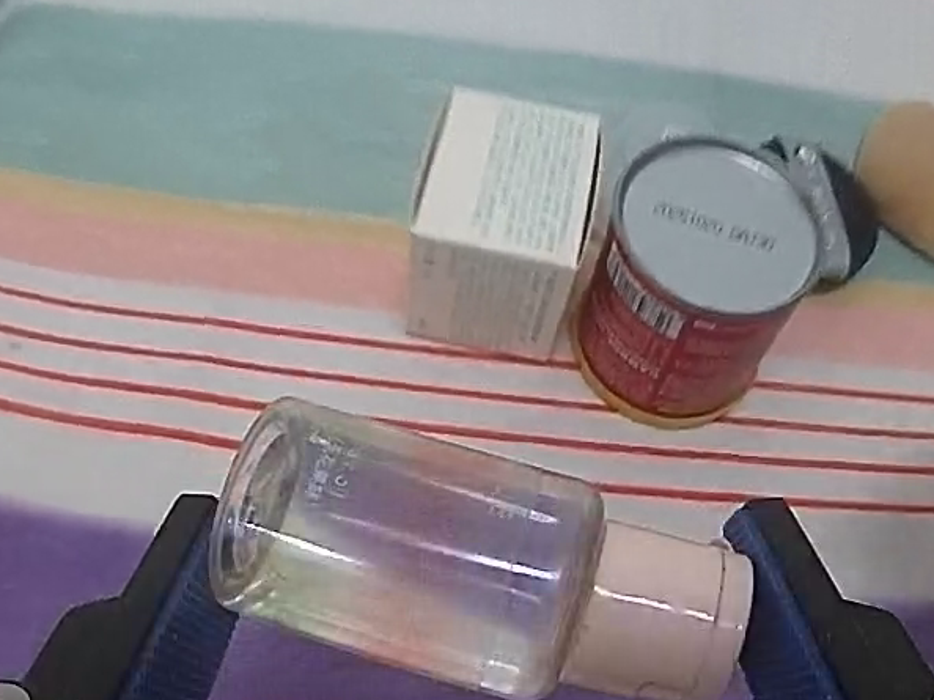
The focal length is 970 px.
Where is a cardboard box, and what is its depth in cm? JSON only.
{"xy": [502, 206], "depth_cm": 24.1}
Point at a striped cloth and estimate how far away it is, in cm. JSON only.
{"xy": [153, 235], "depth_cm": 28.8}
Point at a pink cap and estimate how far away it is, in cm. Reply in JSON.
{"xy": [659, 633], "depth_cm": 9.8}
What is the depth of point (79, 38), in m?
0.334
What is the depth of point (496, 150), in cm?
25.1
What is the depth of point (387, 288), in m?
0.285
